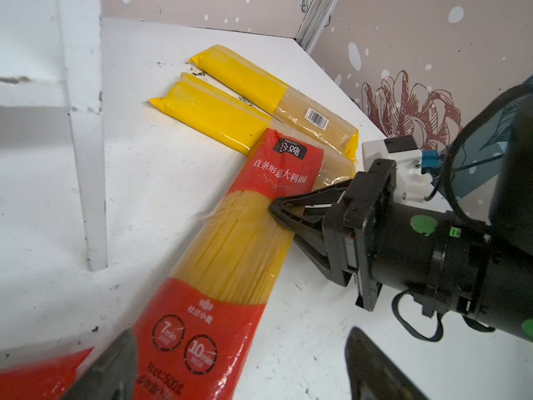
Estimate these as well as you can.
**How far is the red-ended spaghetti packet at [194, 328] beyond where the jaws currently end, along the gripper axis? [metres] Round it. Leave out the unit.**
0.06

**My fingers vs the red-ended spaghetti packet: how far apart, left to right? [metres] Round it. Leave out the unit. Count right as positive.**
-0.03

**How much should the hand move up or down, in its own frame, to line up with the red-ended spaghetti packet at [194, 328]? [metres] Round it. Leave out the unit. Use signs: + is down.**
0.07

